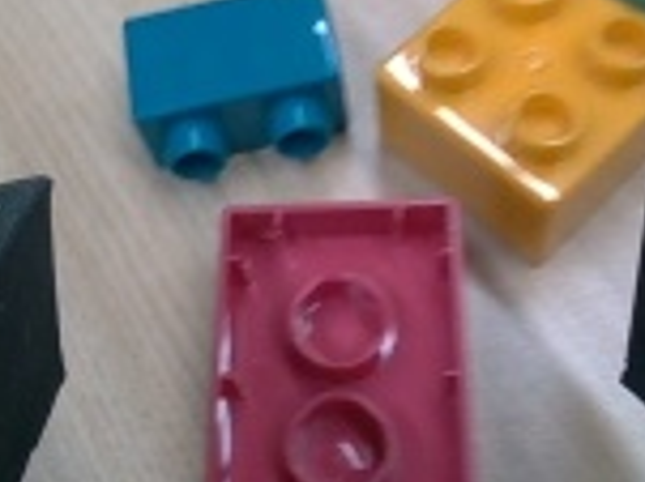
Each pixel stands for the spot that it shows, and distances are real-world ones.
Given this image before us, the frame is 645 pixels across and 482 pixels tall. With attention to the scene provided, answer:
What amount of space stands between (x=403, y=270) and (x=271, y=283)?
0.018m

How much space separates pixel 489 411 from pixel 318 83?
5.1cm

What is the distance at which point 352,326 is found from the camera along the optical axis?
0.123 meters

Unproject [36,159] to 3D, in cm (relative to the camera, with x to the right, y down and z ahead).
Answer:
(-4.7, -1.3, 15.0)

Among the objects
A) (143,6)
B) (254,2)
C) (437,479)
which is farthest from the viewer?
(143,6)

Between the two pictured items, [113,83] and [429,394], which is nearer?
[429,394]

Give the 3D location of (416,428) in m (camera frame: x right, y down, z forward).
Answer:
(0.011, 0.023, 0.117)

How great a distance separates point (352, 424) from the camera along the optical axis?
11.8 centimetres

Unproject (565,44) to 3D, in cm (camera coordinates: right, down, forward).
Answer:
(3.3, -2.7, 12.6)

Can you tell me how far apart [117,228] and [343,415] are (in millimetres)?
49

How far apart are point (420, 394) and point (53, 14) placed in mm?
96

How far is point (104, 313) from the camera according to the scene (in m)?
0.137

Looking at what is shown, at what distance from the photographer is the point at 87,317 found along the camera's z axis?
137mm

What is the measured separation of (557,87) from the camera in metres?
0.124

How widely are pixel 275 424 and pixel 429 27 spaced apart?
0.184 feet

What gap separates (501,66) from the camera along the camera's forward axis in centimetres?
12.6

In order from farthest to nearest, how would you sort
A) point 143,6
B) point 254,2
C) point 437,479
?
point 143,6
point 254,2
point 437,479

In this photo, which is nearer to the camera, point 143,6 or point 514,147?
point 514,147

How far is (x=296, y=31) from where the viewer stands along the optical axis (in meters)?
0.137

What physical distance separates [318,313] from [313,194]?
0.024 metres

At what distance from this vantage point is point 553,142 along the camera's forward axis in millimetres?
117

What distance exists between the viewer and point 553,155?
118mm
